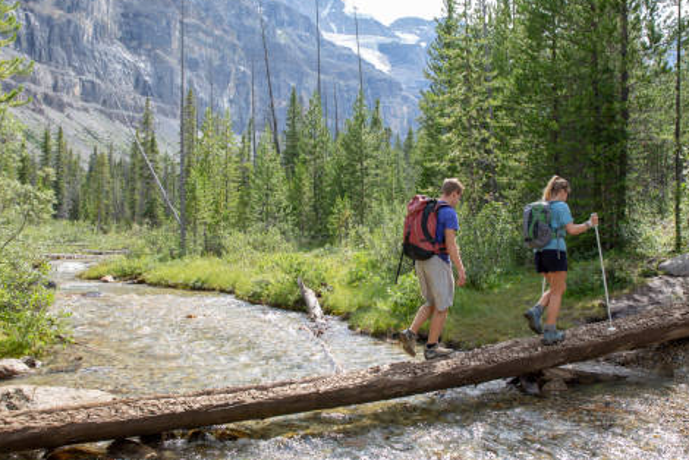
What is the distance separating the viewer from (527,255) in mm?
17062

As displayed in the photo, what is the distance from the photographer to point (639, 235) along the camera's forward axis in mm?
15599

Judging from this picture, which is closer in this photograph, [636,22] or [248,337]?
[248,337]

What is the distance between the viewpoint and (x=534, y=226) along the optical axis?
7.09 m

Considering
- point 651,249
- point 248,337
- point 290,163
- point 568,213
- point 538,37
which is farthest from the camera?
point 290,163

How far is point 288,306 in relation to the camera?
16.7 m

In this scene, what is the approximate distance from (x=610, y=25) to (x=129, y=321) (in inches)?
695

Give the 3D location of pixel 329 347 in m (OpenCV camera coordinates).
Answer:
(-0.33, 2.58, 10.75)

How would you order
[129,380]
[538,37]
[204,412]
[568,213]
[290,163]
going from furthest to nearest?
[290,163] → [538,37] → [129,380] → [568,213] → [204,412]

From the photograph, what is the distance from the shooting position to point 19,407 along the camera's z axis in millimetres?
6216

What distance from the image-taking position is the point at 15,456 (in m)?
5.35

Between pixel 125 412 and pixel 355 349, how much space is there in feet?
19.4

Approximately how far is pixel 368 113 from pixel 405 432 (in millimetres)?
39246

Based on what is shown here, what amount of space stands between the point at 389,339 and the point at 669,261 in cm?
857

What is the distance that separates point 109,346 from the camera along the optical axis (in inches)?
432

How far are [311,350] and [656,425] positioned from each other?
652 centimetres

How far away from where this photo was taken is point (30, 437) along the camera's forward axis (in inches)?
198

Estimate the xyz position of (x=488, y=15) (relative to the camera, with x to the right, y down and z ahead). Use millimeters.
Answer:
(9305, -13816, 31338)

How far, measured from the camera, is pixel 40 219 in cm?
1396

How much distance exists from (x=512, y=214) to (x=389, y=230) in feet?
17.4

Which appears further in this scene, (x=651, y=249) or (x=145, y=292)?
(x=145, y=292)

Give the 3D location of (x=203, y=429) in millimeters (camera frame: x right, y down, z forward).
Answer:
(-1697, 2407, 5969)

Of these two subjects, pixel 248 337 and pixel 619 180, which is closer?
pixel 248 337
